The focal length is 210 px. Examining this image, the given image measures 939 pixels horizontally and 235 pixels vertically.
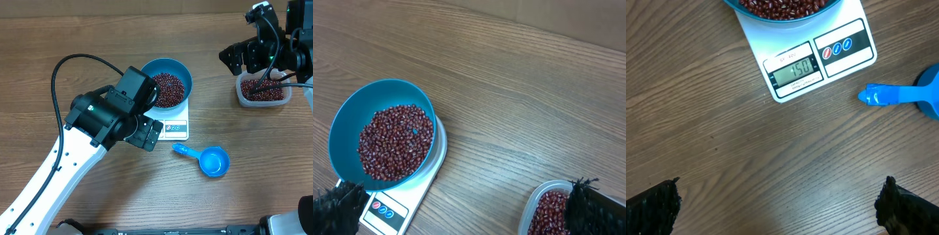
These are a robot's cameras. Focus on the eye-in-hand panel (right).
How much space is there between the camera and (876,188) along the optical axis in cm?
32.2

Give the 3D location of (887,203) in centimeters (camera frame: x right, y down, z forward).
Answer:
(4.7, 3.8, 9.3)

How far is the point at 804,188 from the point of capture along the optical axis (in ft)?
1.070

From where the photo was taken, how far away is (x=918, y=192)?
1.053 feet

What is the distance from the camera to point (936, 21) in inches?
11.42

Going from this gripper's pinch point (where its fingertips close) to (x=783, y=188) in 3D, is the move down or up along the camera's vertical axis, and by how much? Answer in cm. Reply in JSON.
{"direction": "down", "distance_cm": 7.7}

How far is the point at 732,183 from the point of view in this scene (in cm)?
32.9

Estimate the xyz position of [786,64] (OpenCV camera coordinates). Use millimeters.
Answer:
(5, -71, 285)

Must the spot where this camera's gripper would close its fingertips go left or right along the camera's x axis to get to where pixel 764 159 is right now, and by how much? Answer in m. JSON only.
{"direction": "left", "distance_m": 0.027}

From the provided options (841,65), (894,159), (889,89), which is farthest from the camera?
(894,159)

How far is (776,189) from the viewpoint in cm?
32.8

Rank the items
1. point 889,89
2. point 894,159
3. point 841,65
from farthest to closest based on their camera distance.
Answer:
1. point 894,159
2. point 841,65
3. point 889,89

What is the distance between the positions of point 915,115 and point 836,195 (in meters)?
0.166

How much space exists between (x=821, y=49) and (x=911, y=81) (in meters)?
0.139

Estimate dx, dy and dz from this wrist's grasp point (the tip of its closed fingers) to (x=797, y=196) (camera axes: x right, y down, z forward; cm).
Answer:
(2.4, 8.9, 23.3)

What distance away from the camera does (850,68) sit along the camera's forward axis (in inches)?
11.30

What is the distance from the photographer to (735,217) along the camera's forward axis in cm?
33.6

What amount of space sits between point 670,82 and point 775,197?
0.237m

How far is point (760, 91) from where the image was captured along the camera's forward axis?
31.0cm

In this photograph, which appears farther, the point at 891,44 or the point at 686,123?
the point at 686,123

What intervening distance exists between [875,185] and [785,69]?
8.69 inches

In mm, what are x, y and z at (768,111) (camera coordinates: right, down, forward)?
(-21, -9, 313)

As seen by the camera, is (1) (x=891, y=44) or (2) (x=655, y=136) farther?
(2) (x=655, y=136)

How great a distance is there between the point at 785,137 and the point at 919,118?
0.199 meters

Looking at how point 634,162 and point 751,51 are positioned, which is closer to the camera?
point 751,51

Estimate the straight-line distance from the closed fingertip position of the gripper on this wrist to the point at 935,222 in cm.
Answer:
5.7

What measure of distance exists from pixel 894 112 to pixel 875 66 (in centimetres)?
7.3
